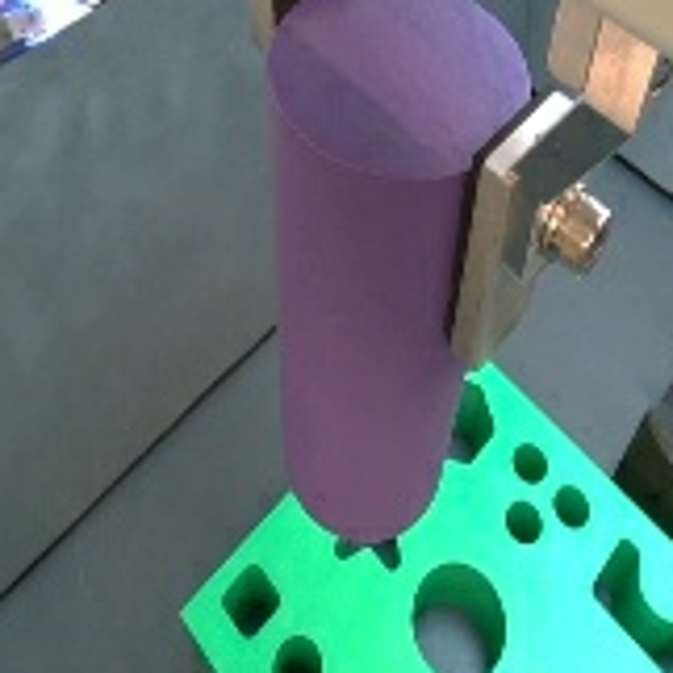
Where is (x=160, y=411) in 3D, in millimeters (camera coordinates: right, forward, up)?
(-126, 471, -41)

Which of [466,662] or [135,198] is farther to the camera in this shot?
[135,198]

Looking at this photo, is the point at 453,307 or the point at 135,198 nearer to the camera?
the point at 453,307

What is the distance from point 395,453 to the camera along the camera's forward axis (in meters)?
0.157

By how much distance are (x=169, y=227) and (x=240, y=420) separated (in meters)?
0.116

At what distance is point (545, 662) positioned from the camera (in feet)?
1.153

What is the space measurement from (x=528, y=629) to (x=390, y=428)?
25.4 centimetres

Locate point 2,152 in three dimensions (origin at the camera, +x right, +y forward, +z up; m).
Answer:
(-0.205, 0.406, 0.085)

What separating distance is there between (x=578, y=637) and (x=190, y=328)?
0.302 metres

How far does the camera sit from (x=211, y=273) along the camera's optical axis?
49.0 centimetres

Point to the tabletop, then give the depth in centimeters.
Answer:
[35, 369], 42.2 centimeters

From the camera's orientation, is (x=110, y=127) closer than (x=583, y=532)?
No

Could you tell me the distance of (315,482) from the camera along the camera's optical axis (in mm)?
171

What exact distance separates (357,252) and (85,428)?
0.369 m

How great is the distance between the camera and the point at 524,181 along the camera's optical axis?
10.7 centimetres

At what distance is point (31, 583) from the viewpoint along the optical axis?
0.426m

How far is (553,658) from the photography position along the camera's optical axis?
353 millimetres

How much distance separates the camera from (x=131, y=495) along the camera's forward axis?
17.93 inches
